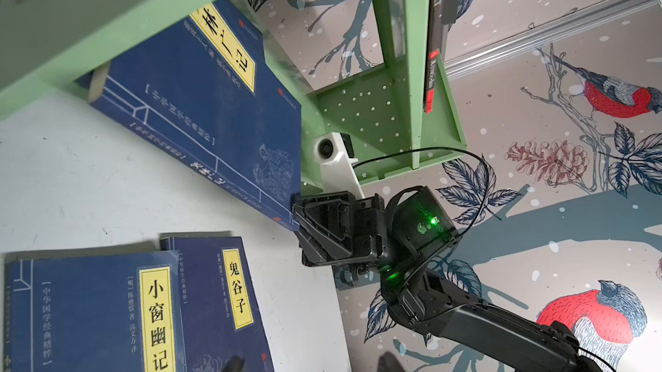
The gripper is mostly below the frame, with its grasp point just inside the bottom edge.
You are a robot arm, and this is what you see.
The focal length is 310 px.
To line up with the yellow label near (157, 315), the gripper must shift left.
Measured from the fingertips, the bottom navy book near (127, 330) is 21.9 cm away.
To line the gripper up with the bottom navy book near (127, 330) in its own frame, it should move 14.7 cm left and 11.6 cm down.
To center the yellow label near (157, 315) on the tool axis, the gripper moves 13.5 cm left and 12.6 cm down.
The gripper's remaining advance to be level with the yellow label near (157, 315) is 13.8 cm.
